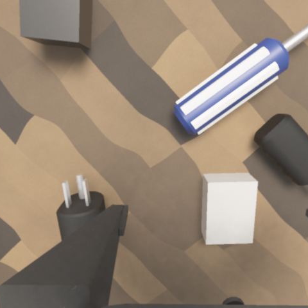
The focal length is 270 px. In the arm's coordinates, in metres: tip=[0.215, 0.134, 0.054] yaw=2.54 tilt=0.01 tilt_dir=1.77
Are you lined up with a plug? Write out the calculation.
Plug: at (292, 150)
Where the gripper would land: (198, 174)
Gap right in the image: about 0.055 m
Gap up in the image: about 0.024 m
Image right, in the arm's axes = (cos(yaw), sin(yaw)) = (cos(2.54), sin(2.54)) = (-0.824, 0.566)
Image up, in the arm's axes = (-sin(yaw), cos(yaw)) = (-0.566, -0.824)
Move = gap right * image right + gap up * image up = 0.055 * (-0.824, 0.566) + 0.024 * (-0.566, -0.824) = (-0.059, 0.011) m
Target = tip + move = (0.215, 0.134) + (-0.059, 0.011) = (0.156, 0.145) m
Length of the move = sqrt((-0.059)^2 + 0.011^2) = 0.060 m
Lined up (within 0.02 m)? 0.060 >= 0.02, so no
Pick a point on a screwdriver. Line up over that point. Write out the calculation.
Screwdriver: at (241, 78)
Where the gripper would land: (198, 174)
Gap right in the image: about 0.017 m
Gap up in the image: about 0.067 m
Image right, in the arm's axes = (cos(yaw), sin(yaw)) = (cos(2.54), sin(2.54)) = (-0.824, 0.566)
Image up, in the arm's axes = (-sin(yaw), cos(yaw)) = (-0.566, -0.824)
Move = gap right * image right + gap up * image up = 0.017 * (-0.824, 0.566) + 0.067 * (-0.566, -0.824) = (-0.052, -0.046) m
Target = tip + move = (0.215, 0.134) + (-0.052, -0.046) = (0.163, 0.088) m
Length of the move = sqrt((-0.052)^2 + (-0.046)^2) = 0.069 m
Lined up before the move (within 0.02 m)? 0.069 >= 0.02, so no
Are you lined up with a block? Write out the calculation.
Block: at (228, 208)
Where the gripper would land: (198, 174)
Gap right in the image: about 0.018 m
Gap up in the image: about -0.018 m
Image right, in the arm's axes = (cos(yaw), sin(yaw)) = (cos(2.54), sin(2.54)) = (-0.824, 0.566)
Image up, in the arm's axes = (-sin(yaw), cos(yaw)) = (-0.566, -0.824)
Move = gap right * image right + gap up * image up = 0.018 * (-0.824, 0.566) + (-0.018) * (-0.566, -0.824) = (-0.005, 0.025) m
Target = tip + move = (0.215, 0.134) + (-0.005, 0.025) = (0.210, 0.159) m
Length of the move = sqrt((-0.005)^2 + 0.025^2) = 0.025 m
Lined up (within 0.02 m)? 0.025 >= 0.02, so no
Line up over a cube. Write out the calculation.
Cube: at (57, 22)
Where the gripper would land: (198, 174)
Gap right in the image: about -0.086 m
Gap up in the image: about 0.094 m
Image right, in the arm's axes = (cos(yaw), sin(yaw)) = (cos(2.54), sin(2.54)) = (-0.824, 0.566)
Image up, in the arm's axes = (-sin(yaw), cos(yaw)) = (-0.566, -0.824)
Move = gap right * image right + gap up * image up = -0.086 * (-0.824, 0.566) + 0.094 * (-0.566, -0.824) = (0.018, -0.126) m
Target = tip + move = (0.215, 0.134) + (0.018, -0.126) = (0.233, 0.008) m
Length of the move = sqrt(0.018^2 + (-0.126)^2) = 0.127 m
Lined up before the move (within 0.02 m)? 0.127 >= 0.02, so no
